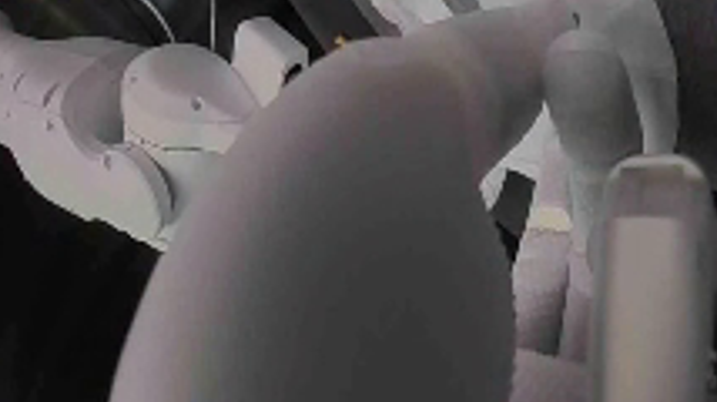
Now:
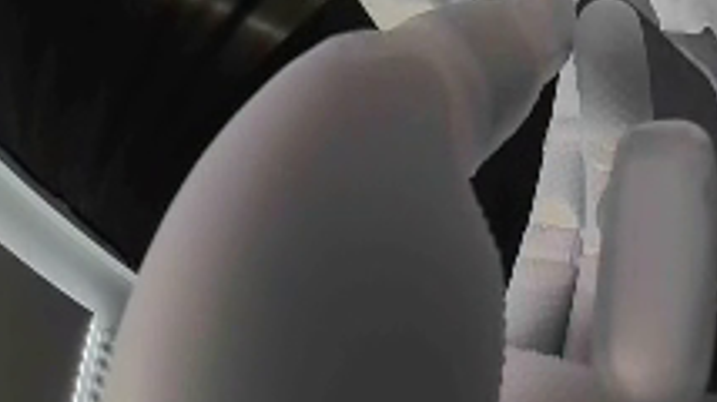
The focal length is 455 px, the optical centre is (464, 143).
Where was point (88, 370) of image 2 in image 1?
out of view
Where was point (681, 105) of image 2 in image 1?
hidden
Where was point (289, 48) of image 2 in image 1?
hidden
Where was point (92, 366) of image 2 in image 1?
out of view
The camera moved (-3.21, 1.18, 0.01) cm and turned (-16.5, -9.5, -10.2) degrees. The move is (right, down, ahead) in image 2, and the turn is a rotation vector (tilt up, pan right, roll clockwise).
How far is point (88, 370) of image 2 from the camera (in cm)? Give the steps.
Same point in image 1: out of view, so can't triangulate
Depth by eye ≈ 113.9 cm
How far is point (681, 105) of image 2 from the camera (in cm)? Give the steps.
Same point in image 1: hidden, so can't triangulate
Depth by eye ≈ 33.3 cm
